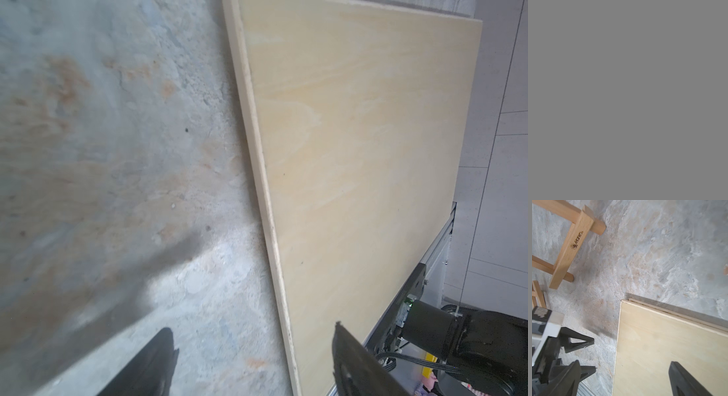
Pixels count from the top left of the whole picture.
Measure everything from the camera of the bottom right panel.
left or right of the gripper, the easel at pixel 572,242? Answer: left
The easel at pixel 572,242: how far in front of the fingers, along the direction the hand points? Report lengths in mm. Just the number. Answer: 158
